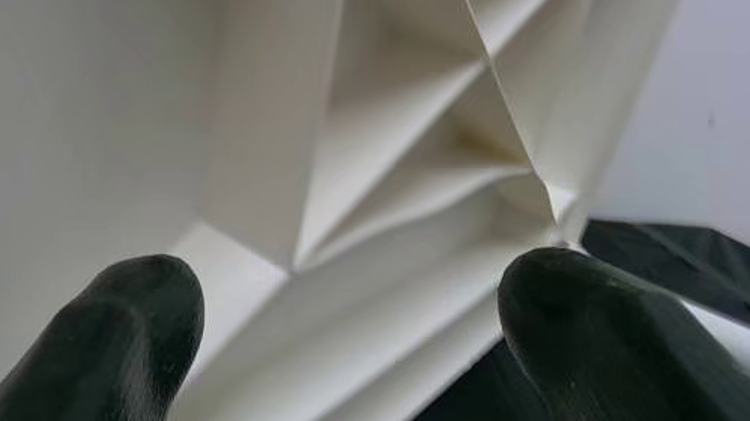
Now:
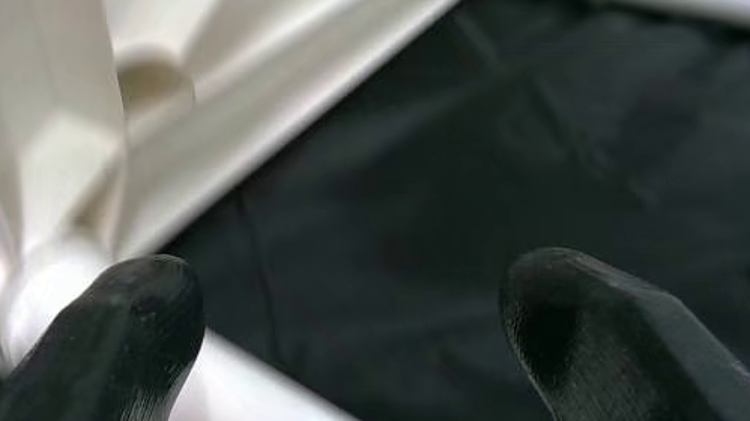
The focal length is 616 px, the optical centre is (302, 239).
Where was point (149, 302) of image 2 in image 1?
on the gripper
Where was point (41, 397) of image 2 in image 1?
on the gripper
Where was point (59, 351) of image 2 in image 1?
on the gripper
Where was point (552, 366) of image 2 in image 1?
on the gripper
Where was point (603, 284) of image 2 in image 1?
on the gripper
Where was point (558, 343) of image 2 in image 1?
on the gripper
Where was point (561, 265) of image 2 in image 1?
on the gripper
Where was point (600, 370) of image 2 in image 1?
on the gripper
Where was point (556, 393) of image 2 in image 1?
on the gripper
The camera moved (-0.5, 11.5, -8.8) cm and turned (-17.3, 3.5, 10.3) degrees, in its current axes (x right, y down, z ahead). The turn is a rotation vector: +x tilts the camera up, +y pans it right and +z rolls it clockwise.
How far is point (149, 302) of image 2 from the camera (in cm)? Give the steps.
Match in image 1: it moves with the camera, so can't triangulate
Estimated depth ≈ 8.1 cm
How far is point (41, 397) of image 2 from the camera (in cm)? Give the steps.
Match in image 1: it moves with the camera, so can't triangulate
Estimated depth ≈ 6.2 cm
